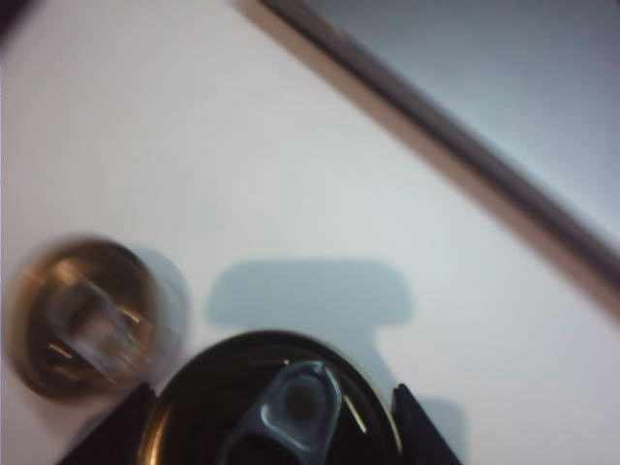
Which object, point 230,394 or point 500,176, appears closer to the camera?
point 230,394

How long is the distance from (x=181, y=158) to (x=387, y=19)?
4.47 inches

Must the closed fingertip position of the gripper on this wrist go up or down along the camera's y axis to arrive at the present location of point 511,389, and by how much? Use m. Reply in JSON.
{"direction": "down", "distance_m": 0.024}

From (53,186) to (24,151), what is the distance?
2.7 centimetres

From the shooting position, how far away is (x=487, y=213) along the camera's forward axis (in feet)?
0.626

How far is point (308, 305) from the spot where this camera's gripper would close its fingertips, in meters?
0.089

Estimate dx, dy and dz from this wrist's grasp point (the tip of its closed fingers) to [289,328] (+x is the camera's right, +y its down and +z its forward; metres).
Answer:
(-0.002, 0.003, 0.086)

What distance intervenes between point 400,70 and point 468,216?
69 mm

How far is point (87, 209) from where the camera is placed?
20.5 cm

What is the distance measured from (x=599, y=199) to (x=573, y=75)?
0.054 metres

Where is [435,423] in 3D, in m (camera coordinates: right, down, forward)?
(0.046, 0.073, 0.168)

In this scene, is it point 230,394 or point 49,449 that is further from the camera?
point 49,449

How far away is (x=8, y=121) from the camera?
0.223 m

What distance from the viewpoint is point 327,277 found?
0.187 meters

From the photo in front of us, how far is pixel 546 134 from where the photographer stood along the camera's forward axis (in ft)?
0.577

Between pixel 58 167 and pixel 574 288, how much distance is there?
9.34 inches

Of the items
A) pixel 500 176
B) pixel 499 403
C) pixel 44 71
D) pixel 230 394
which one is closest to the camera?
pixel 230 394

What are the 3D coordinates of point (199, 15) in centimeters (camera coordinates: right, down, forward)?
(-6.2, -11.4, 23.5)

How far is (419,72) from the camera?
0.189m

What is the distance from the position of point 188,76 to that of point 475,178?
0.148 m

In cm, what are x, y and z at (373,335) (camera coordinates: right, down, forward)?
(2.4, 4.2, 17.9)

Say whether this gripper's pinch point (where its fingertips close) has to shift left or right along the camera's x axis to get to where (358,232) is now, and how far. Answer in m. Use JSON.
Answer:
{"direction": "right", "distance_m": 0.028}

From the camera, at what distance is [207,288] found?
189 mm

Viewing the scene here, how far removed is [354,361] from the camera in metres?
0.176

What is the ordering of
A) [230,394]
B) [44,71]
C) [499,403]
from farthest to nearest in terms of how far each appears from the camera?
[44,71]
[499,403]
[230,394]

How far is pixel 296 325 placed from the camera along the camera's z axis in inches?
7.16

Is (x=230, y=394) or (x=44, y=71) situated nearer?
(x=230, y=394)
